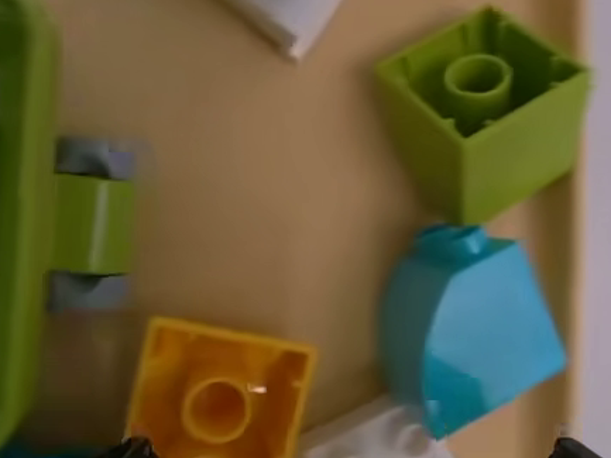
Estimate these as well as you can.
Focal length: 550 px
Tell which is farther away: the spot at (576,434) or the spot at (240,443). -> The spot at (576,434)
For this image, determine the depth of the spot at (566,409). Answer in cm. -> 13.6 cm
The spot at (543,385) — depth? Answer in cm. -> 14.0 cm
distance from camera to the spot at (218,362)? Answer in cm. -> 11.0 cm
